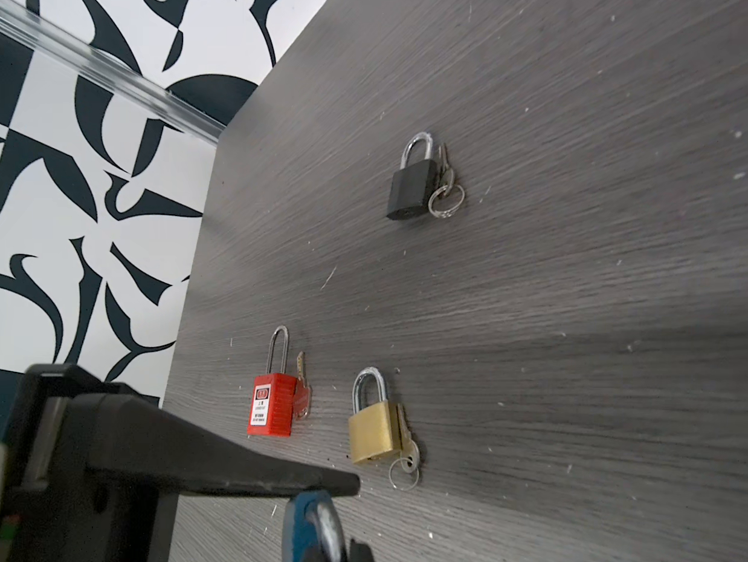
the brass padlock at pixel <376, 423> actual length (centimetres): 5.3
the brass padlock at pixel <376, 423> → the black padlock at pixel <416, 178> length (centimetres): 14.2
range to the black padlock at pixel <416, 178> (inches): 9.9
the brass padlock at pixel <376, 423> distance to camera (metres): 0.231
